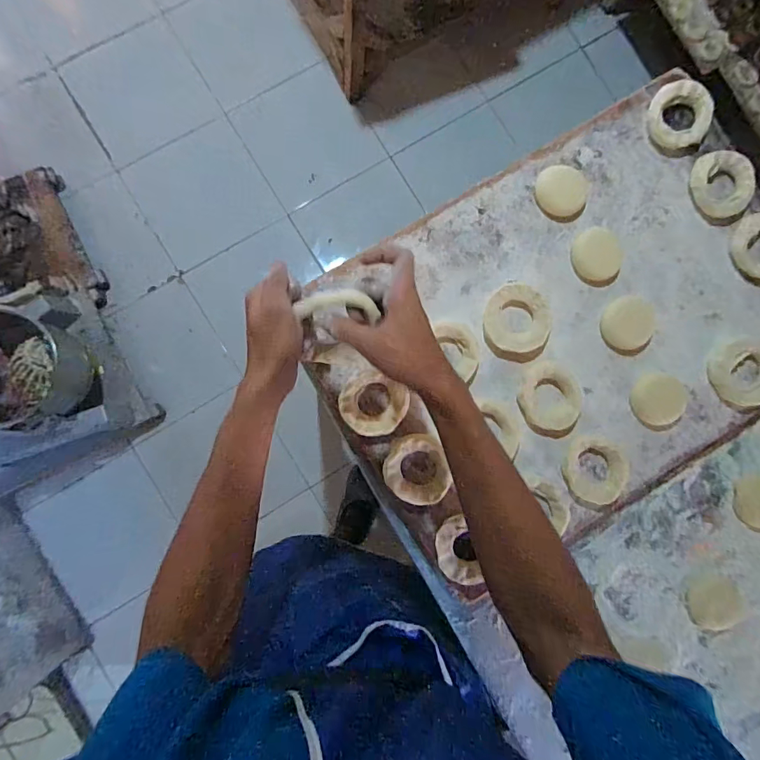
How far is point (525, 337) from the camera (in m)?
0.52
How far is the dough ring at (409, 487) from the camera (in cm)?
52.0
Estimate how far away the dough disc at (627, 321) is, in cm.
54.3
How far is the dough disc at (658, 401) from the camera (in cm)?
54.2
